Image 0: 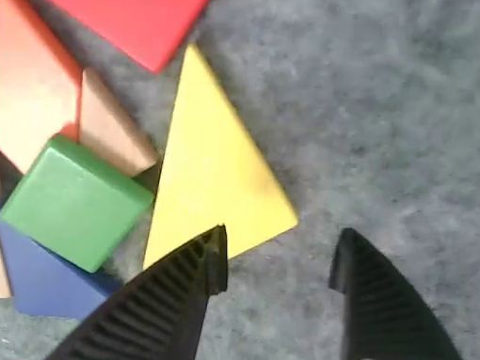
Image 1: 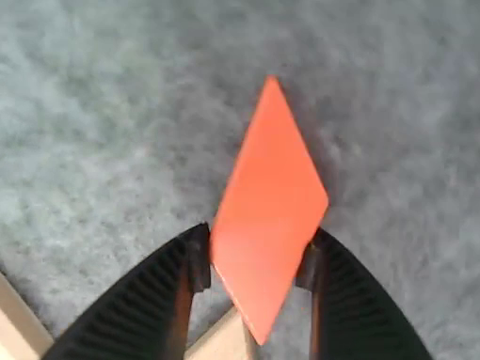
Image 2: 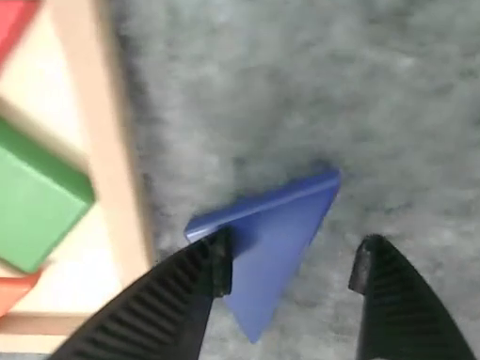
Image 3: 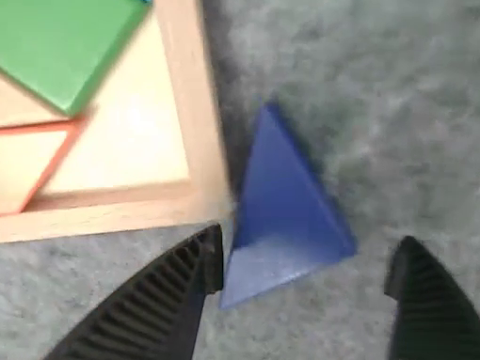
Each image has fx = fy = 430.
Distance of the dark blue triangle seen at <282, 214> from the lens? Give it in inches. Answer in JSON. {"estimate_in": 5.1}
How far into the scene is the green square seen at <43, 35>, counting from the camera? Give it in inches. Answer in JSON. {"estimate_in": 4.4}
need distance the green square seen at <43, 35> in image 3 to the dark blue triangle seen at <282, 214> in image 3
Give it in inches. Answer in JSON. {"estimate_in": 3.2}
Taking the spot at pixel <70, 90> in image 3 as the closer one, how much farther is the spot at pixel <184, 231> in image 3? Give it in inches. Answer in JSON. {"estimate_in": 0.9}
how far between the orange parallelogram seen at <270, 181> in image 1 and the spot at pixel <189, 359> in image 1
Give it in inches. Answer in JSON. {"estimate_in": 3.1}
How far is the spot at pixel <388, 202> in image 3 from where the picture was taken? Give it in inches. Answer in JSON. {"estimate_in": 5.2}
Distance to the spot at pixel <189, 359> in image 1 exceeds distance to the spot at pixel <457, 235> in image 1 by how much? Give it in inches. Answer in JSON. {"estimate_in": 1.1}
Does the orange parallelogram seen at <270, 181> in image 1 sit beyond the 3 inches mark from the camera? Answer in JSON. {"estimate": true}
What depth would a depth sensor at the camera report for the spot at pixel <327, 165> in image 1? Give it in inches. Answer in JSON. {"estimate_in": 4.6}
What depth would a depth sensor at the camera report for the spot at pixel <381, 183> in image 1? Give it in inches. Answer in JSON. {"estimate_in": 4.6}
